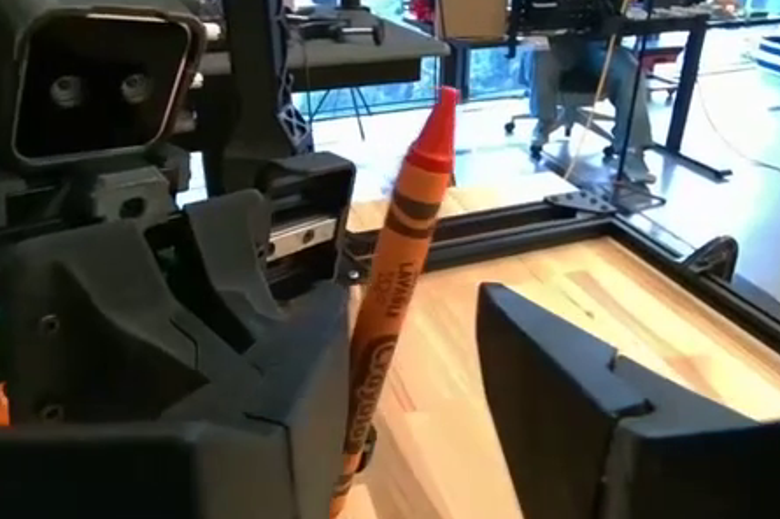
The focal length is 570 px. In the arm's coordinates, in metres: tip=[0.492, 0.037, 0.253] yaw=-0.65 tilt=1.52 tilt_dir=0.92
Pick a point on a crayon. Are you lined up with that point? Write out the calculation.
Crayon: pixel (430, 162)
Where the gripper would land if it went straight down: (423, 305)
Gap right in the image ≈ 0.000 m
Gap up in the image ≈ -0.009 m, ignoring height (the point only appears above the landing spot because of the viewpoint)
Image right, in the arm's axes = (cos(yaw), sin(yaw)) = (cos(-0.65), sin(-0.65)) = (0.796, -0.605)
Image up, in the arm's axes = (-sin(yaw), cos(yaw)) = (0.605, 0.796)
Move = gap right * image right + gap up * image up = 0.000 * (0.796, -0.605) + (-0.009) * (0.605, 0.796) = (-0.005, -0.007) m
New position = tip + move = (0.492, 0.037) + (-0.005, -0.007) = (0.487, 0.030) m
Distance to move = sqrt((-0.005)^2 + (-0.007)^2) = 0.009 m
Lined up (within 0.02 m)? 0.009 < 0.02, so yes
